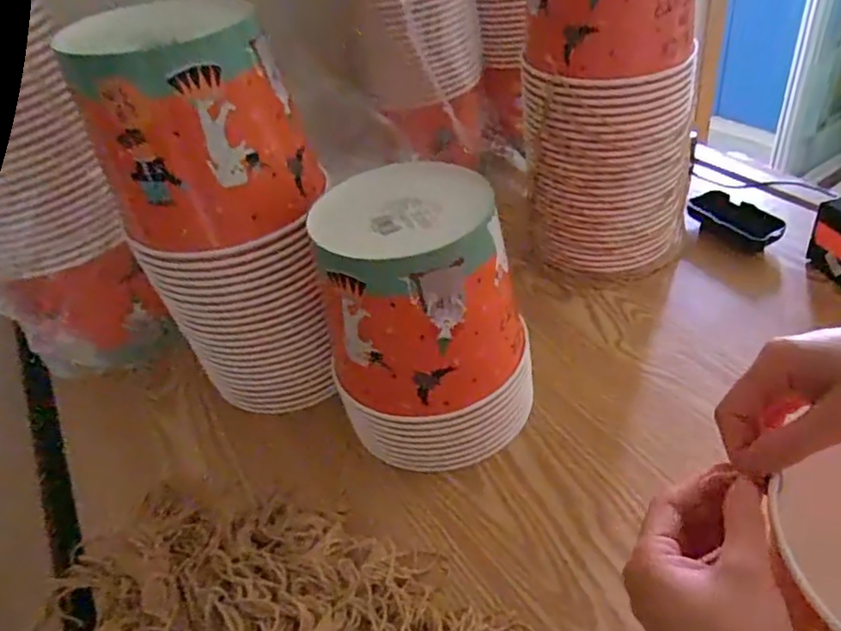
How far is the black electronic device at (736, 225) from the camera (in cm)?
66.4
